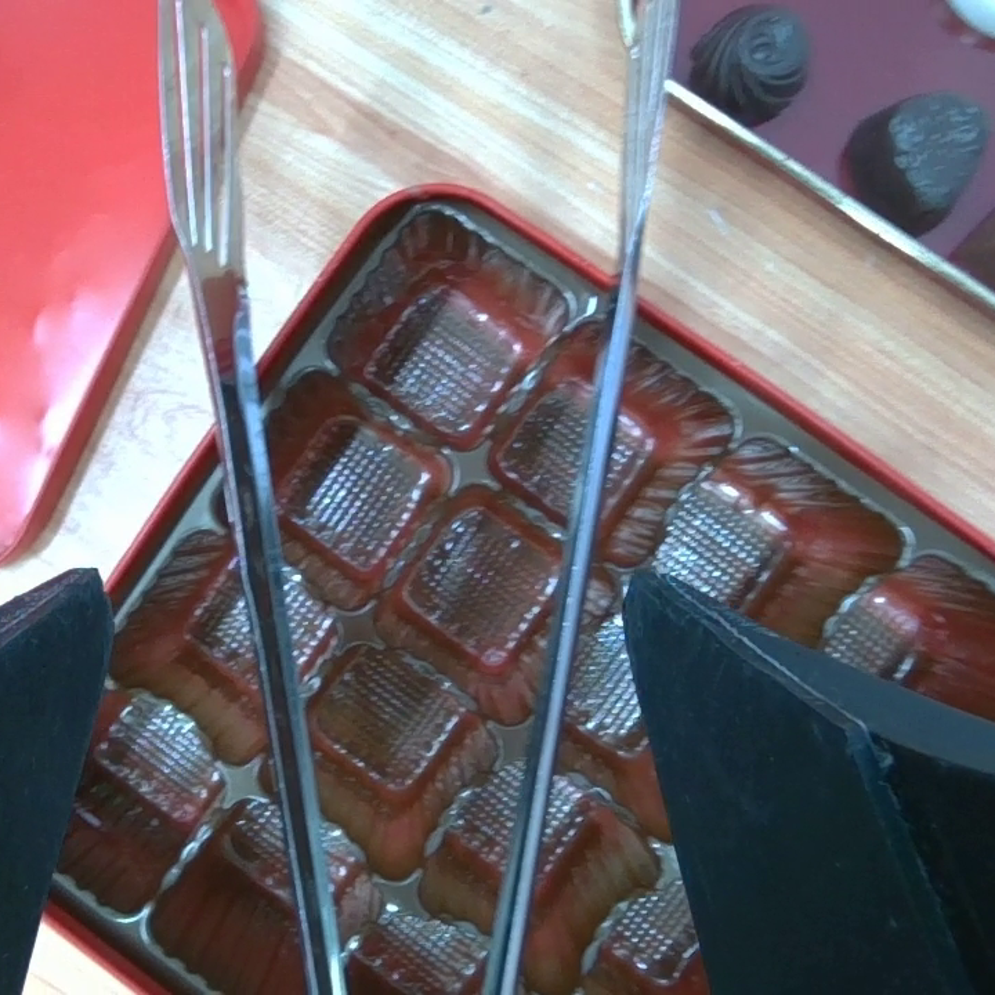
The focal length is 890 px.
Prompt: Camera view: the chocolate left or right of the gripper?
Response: right

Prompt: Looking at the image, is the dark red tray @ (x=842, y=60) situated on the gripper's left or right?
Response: right

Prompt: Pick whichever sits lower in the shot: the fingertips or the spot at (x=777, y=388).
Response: the fingertips

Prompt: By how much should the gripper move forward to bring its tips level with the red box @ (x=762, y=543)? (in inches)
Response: 1.5

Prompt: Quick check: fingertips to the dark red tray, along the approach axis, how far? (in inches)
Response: 6.1

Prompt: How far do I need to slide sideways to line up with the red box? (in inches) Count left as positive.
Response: -3.5

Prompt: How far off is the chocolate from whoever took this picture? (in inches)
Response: 8.5

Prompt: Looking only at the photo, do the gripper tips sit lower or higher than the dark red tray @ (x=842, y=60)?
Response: lower

